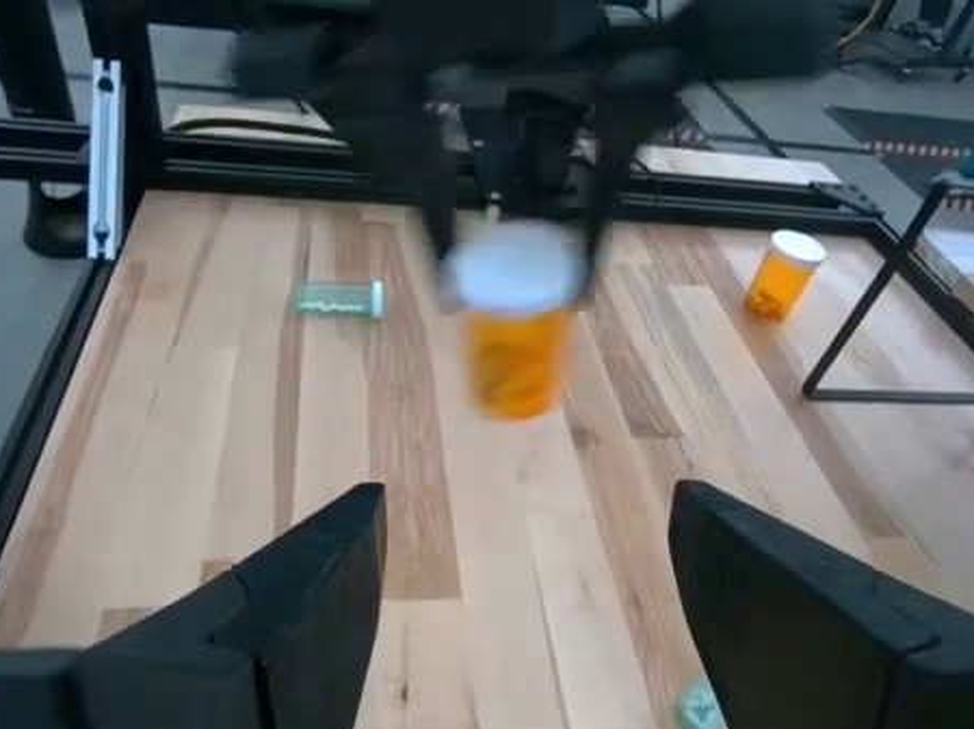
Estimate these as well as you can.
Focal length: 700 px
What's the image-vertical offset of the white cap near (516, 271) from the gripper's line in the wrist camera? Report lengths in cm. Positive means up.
0.8
